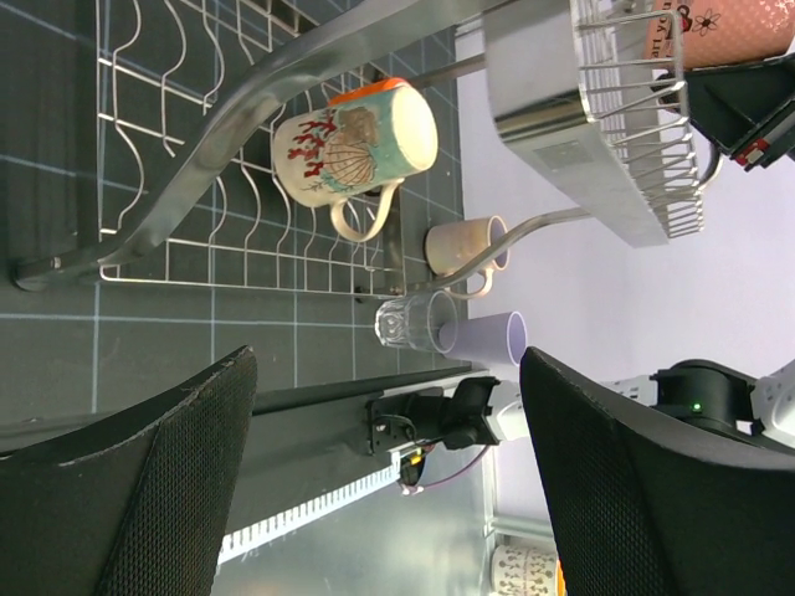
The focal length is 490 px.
[request] Fingertips to the cup near [374, 139]: how far?
[reply] 30.8 centimeters
[request] In gripper-forward terms, how far away is the salmon-pink mug near [727, 31] from the tips?
[reply] 26.7 centimeters
[request] does the gripper need to shift right to line up with the salmon-pink mug near [727, 31]
[reply] Yep
